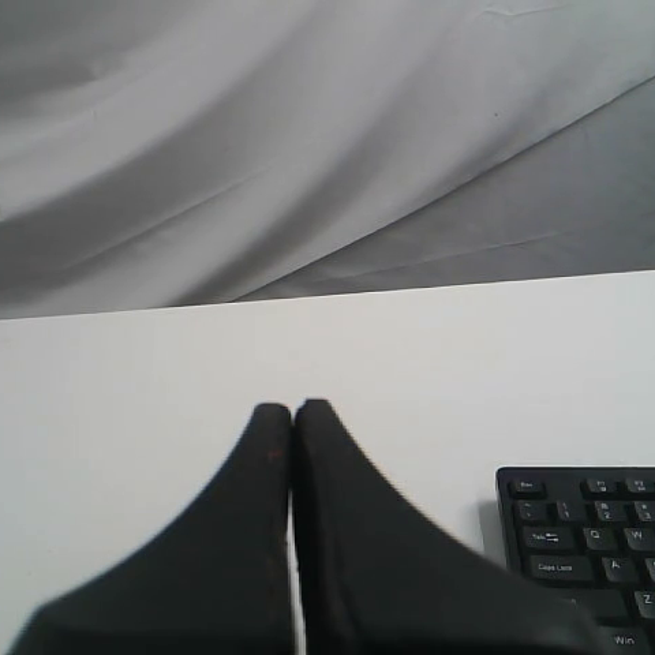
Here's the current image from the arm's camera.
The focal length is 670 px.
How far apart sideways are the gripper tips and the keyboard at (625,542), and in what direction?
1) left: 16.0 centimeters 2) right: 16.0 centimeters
2)
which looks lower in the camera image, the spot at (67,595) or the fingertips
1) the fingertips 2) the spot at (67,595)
2)
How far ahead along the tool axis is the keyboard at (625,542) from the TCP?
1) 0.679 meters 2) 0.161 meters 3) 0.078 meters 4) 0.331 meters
2)
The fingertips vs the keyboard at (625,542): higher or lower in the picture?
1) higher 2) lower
1)
